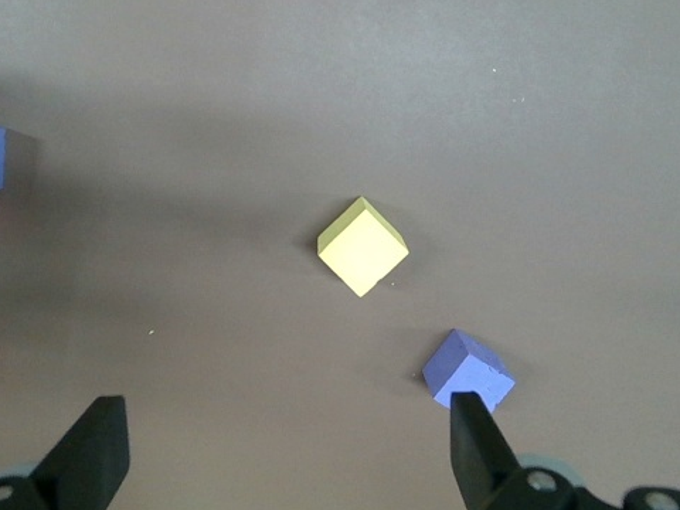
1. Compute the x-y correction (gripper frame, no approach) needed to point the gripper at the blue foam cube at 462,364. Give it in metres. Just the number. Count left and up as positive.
-0.146, -0.140
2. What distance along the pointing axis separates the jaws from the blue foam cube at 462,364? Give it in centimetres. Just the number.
34.9
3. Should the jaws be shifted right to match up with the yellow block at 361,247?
yes
